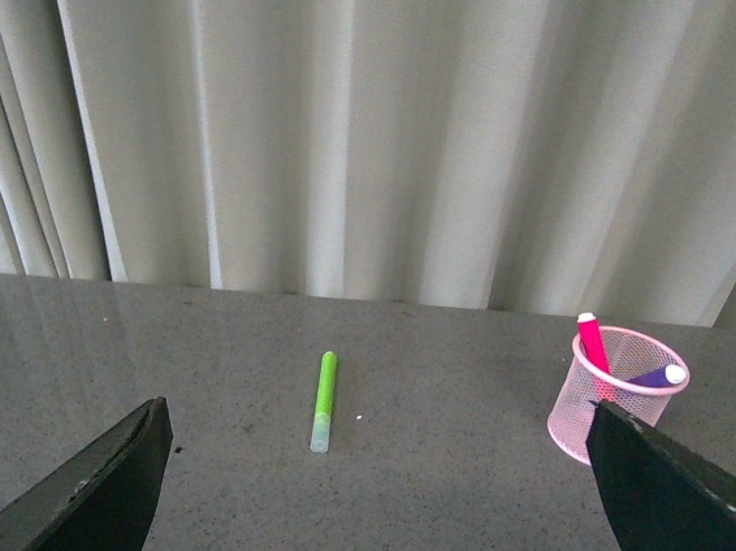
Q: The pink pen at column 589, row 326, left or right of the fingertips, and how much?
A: Maybe 212 millimeters right.
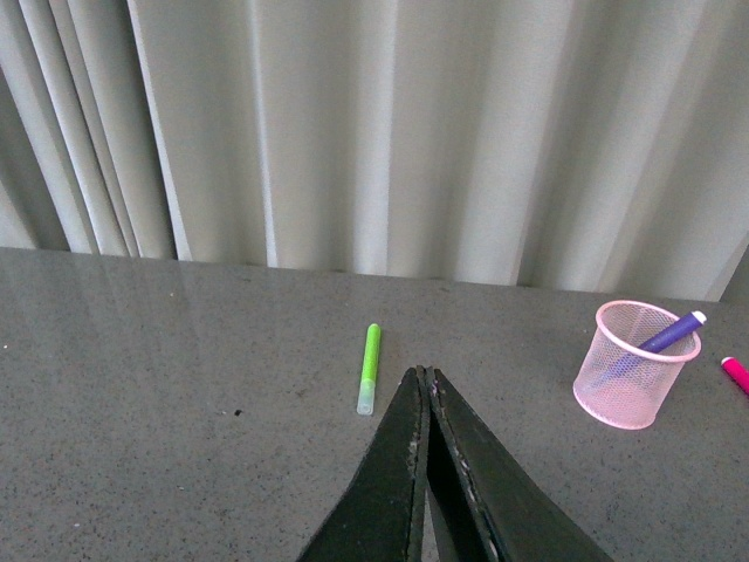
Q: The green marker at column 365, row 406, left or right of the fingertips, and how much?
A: Maybe 17 millimeters left.
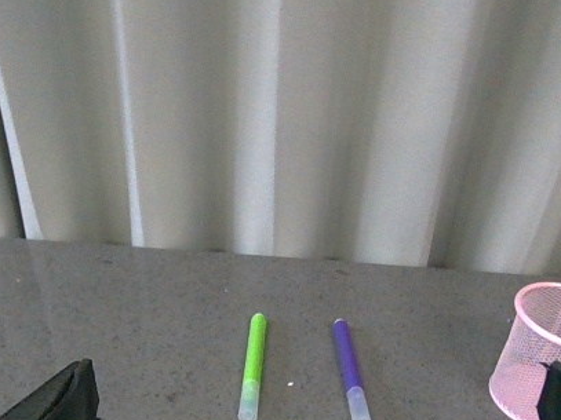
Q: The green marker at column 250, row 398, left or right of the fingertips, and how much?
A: Maybe 19 millimeters left.
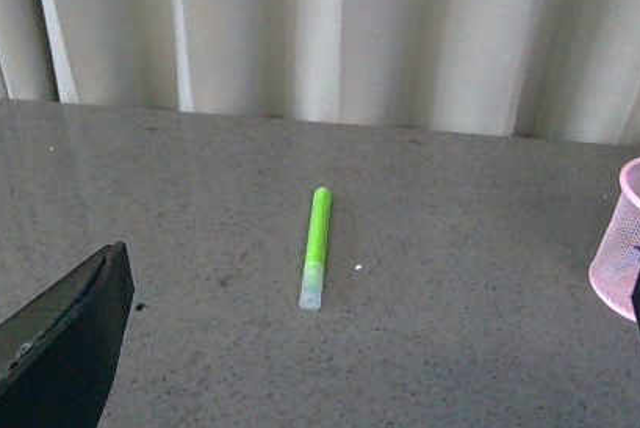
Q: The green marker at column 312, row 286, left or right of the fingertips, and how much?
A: Maybe 14 millimeters left.
